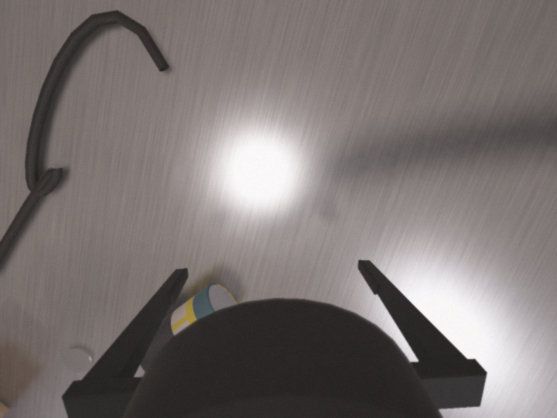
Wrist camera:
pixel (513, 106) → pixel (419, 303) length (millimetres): 140
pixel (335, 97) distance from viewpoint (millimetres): 176
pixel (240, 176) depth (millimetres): 187
